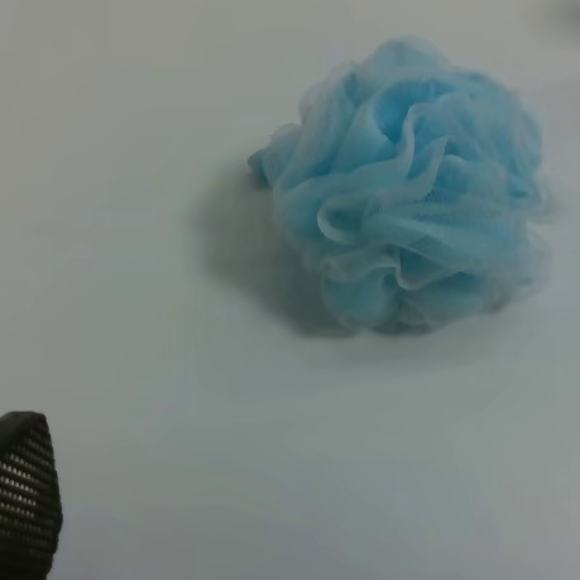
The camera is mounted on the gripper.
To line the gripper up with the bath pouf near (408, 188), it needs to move 4.0 cm to the right.
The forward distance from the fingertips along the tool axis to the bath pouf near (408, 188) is 23.0 cm.
